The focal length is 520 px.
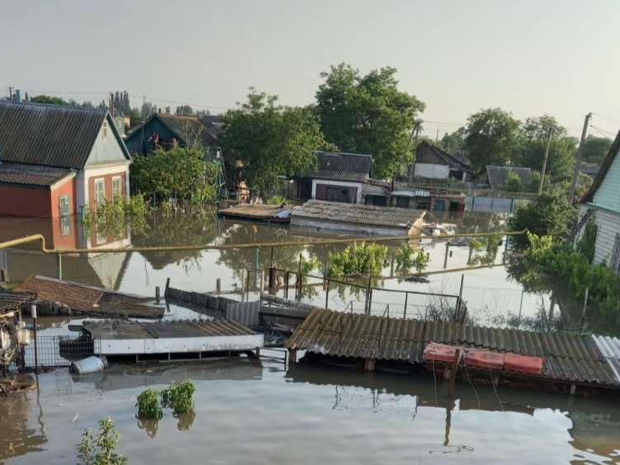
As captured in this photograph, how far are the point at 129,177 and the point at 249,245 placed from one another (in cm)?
1945

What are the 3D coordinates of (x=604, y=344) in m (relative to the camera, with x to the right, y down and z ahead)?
(7.50, 2.84, 13.00)

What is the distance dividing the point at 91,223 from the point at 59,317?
587 inches

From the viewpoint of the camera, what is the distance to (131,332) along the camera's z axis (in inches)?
519

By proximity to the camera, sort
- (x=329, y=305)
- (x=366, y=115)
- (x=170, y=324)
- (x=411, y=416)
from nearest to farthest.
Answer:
1. (x=411, y=416)
2. (x=170, y=324)
3. (x=329, y=305)
4. (x=366, y=115)

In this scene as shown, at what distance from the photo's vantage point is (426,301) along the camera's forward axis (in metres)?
18.2

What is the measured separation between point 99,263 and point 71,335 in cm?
862

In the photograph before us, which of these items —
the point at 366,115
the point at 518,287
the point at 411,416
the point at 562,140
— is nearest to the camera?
the point at 411,416

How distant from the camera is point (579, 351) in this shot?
12621 millimetres

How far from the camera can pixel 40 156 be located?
30.5 m

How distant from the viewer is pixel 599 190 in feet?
74.7

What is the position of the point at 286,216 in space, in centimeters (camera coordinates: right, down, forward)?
(-152, -109, 3436)

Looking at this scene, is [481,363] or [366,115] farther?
[366,115]

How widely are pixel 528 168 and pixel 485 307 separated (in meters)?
47.1

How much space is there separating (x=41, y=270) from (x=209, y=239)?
33.2ft

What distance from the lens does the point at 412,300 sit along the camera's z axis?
18.6 m

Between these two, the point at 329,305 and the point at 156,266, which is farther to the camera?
the point at 156,266

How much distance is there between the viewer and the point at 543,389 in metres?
11.9

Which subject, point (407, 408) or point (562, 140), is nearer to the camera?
point (407, 408)

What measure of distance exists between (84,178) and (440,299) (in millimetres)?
22695

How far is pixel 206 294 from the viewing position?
60.4 feet

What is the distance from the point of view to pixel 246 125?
40.9 meters

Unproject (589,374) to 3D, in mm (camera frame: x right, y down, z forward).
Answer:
(6326, 3211, 11548)
